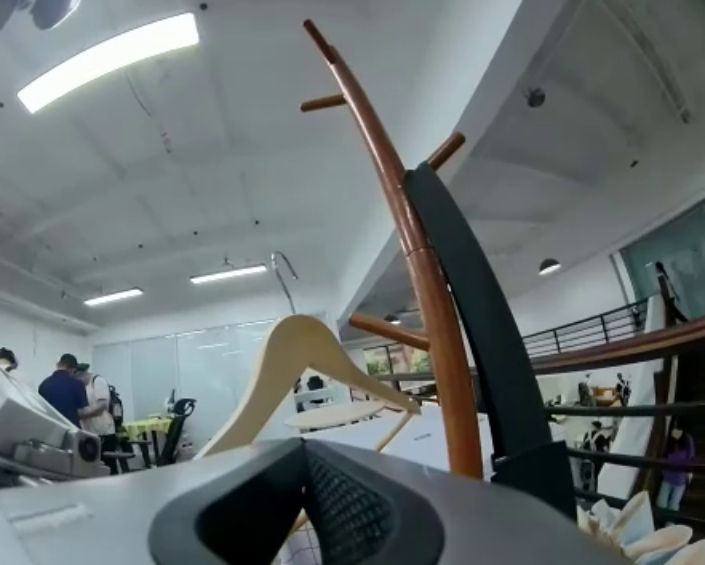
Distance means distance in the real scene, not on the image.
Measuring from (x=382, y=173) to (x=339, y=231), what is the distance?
11.932 ft

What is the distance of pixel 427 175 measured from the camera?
0.257m

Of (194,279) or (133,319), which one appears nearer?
(194,279)

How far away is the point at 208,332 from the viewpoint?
3.796 metres

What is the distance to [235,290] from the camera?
170.79 inches

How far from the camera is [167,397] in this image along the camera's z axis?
3133mm

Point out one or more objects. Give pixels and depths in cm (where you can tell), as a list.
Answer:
- rack (405, 223): 25.1 cm
- hanger (298, 346)

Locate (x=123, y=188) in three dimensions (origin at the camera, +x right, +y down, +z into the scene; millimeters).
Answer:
(-2806, -1357, 2221)

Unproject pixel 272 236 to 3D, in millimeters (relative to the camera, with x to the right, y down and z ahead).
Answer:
(-1375, -844, 4108)

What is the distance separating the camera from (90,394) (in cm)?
114.2

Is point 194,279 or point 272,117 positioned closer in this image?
point 272,117

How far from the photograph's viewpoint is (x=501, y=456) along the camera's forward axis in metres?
0.142

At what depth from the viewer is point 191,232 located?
341.3cm

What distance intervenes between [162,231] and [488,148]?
4.893 m

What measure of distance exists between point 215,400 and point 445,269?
14.398 feet

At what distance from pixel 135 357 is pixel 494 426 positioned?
5383 millimetres

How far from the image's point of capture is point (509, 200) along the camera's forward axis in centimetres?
407.6

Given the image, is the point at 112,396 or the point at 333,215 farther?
the point at 333,215
